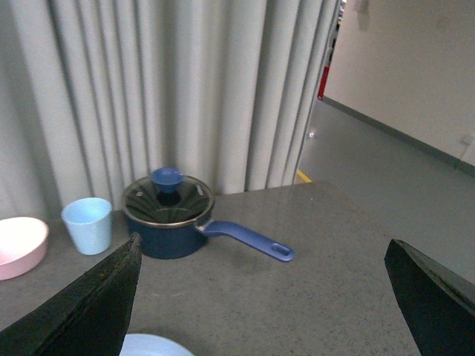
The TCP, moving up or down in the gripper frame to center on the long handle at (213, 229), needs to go 250 mm down.
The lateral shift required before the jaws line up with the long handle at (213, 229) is 50 mm left.
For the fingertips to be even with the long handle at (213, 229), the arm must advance 315 mm.
